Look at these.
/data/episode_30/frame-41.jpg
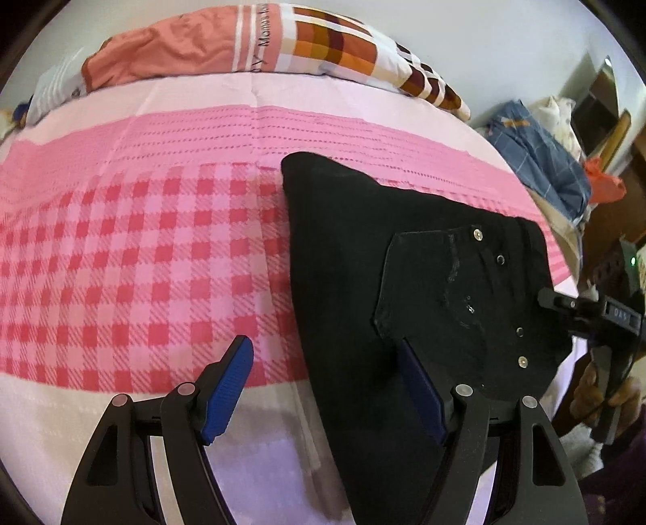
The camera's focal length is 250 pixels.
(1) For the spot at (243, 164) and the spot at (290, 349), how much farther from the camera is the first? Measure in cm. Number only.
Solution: 5
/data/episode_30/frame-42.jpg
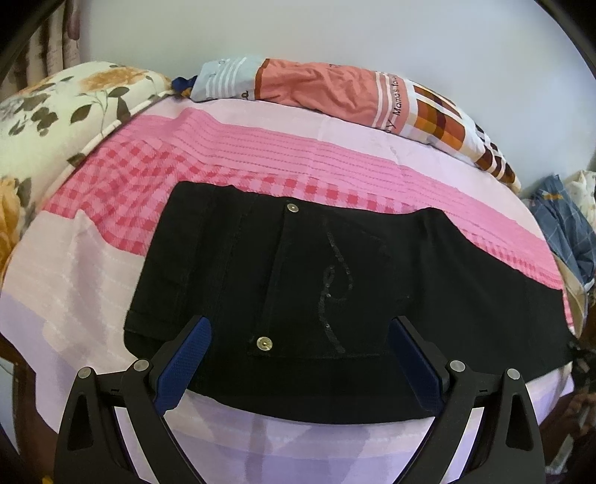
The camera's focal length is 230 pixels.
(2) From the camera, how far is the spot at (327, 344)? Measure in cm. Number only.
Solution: 15
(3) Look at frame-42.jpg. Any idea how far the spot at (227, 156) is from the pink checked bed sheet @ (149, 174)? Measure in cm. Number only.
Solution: 11
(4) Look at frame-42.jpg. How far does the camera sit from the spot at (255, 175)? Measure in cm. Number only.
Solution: 27
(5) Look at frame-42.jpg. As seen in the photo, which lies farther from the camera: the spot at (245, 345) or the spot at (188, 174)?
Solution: spot at (188, 174)
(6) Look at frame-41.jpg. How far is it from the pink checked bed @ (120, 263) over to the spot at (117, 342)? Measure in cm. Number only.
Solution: 5
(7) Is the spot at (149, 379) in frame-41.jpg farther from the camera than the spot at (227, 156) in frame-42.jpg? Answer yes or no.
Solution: No
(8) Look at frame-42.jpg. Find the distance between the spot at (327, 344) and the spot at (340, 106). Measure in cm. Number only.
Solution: 48
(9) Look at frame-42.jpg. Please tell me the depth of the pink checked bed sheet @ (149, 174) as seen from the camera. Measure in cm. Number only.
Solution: 24
